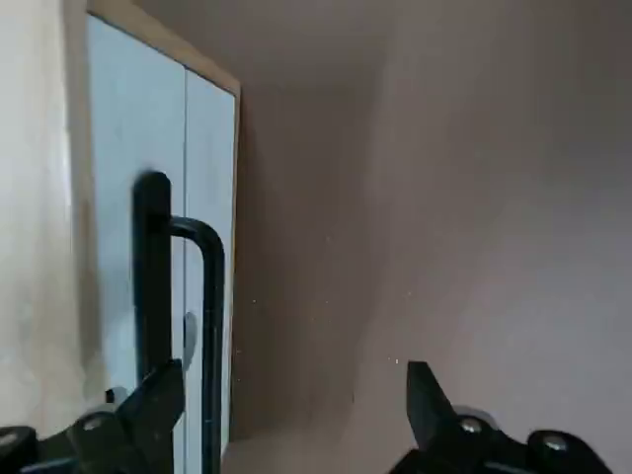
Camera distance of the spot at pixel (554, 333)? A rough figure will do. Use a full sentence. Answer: Looking through the camera, the spot at pixel (554, 333) is about 320 mm away.
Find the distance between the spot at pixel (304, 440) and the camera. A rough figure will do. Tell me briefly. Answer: The spot at pixel (304, 440) sits 363 mm from the camera.
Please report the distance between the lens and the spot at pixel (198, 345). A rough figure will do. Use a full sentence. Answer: The scene depth at the spot at pixel (198, 345) is 219 mm.
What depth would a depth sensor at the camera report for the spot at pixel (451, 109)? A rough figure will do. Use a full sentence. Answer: The range from the camera to the spot at pixel (451, 109) is 287 mm.
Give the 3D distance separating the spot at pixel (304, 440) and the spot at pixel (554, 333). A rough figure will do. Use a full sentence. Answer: The actual distance between the spot at pixel (304, 440) and the spot at pixel (554, 333) is close to 244 mm.
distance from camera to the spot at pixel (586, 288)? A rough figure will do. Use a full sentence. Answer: The z-distance from the camera to the spot at pixel (586, 288) is 309 mm.
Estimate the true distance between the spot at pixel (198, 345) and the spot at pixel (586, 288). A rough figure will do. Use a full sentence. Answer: Between the spot at pixel (198, 345) and the spot at pixel (586, 288), the distance is 301 mm.
